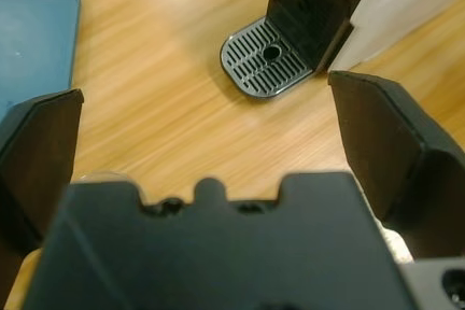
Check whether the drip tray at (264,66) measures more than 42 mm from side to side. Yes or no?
Yes
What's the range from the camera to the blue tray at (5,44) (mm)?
389 mm
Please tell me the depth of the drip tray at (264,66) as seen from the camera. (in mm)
334 mm
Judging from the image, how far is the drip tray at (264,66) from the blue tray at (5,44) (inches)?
12.2 in
